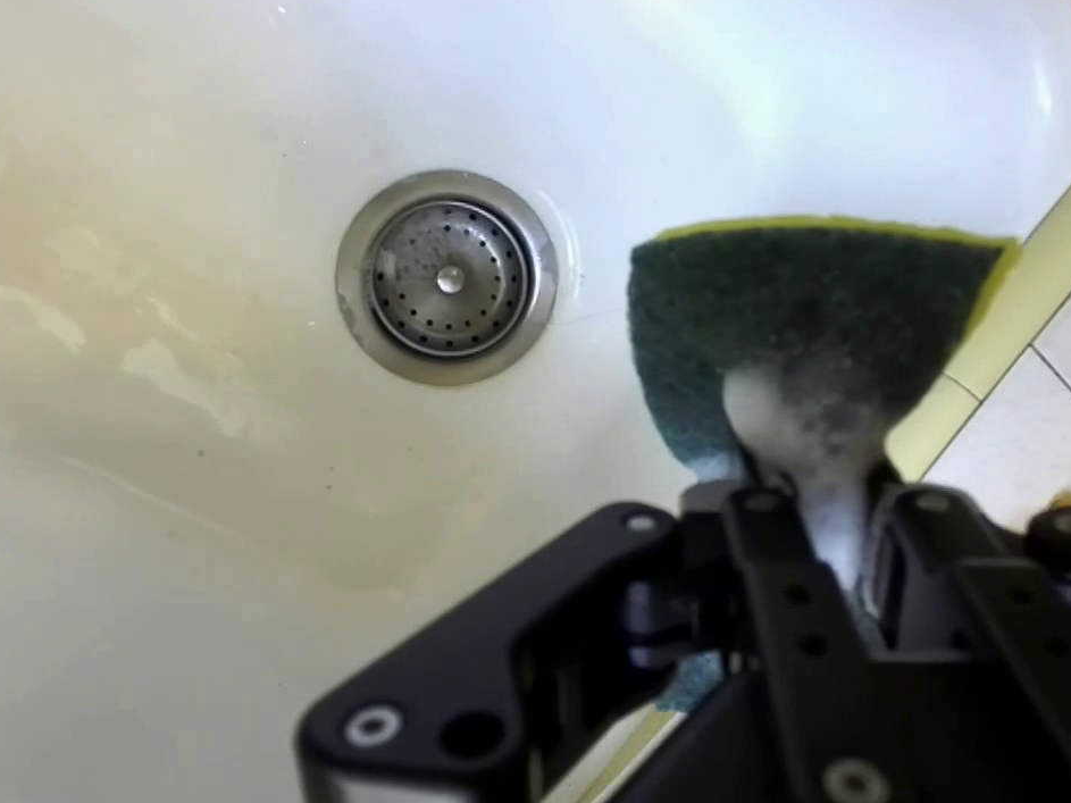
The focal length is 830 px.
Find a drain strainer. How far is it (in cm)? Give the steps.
Position in the image: (446, 253)
Edges: (336, 278), (554, 278)
Apparent size = 554 - 336 = 218 px
True size ≈ 11.0 cm
Depth = focal length · true size / apparent size = 830 · 11.0 / 218 = 41.9 cm
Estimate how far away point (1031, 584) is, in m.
0.103
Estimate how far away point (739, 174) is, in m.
0.456
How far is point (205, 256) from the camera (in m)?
0.383
